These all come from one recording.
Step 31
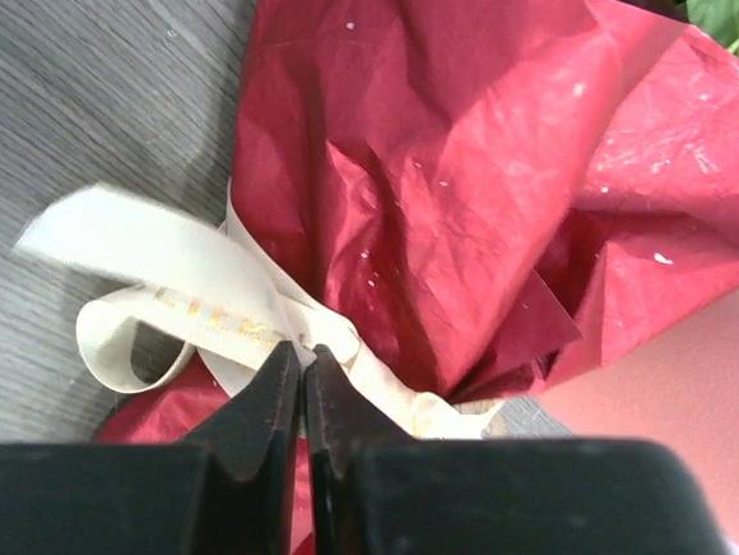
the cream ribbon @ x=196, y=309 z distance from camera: 14.8 cm
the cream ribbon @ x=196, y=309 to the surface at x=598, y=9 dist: 11.7 cm
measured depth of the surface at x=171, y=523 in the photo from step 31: 3.1 cm
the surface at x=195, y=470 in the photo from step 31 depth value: 3.4 cm
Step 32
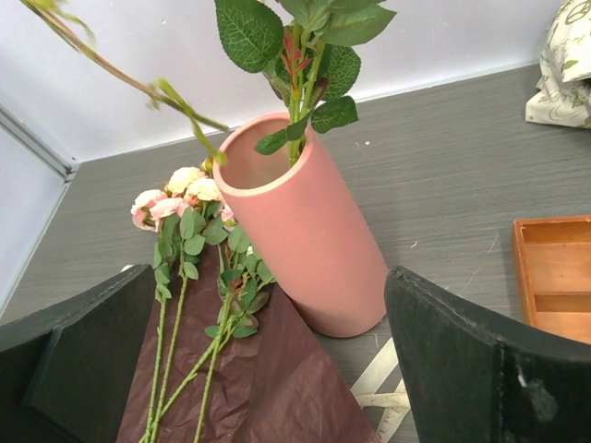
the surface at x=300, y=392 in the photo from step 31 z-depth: 12.1 cm
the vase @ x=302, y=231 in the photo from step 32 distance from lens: 32.2 cm
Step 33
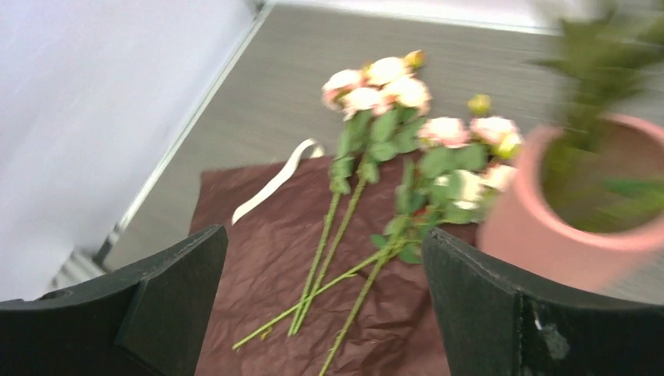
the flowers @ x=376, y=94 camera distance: 55.0 cm
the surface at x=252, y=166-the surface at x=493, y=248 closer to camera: The surface at x=493, y=248
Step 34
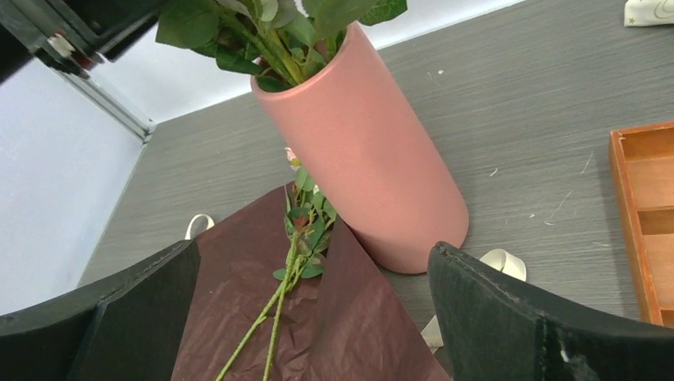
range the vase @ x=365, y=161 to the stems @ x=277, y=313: 26.6 cm
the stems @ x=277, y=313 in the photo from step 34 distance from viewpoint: 48.3 cm
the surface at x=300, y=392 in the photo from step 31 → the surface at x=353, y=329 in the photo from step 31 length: 3.5 cm
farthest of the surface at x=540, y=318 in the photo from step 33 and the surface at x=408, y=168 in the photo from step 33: The surface at x=408, y=168 in the photo from step 33
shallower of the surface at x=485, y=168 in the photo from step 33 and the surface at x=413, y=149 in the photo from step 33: The surface at x=485, y=168 in the photo from step 33
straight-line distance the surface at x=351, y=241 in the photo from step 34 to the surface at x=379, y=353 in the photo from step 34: 10.6 cm
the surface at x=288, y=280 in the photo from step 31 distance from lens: 15.2 cm
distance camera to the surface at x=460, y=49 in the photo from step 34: 62.1 cm
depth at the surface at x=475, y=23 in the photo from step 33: 60.7 cm
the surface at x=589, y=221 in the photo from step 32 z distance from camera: 42.7 cm
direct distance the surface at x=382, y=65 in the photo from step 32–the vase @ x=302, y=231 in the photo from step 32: 48.2 cm
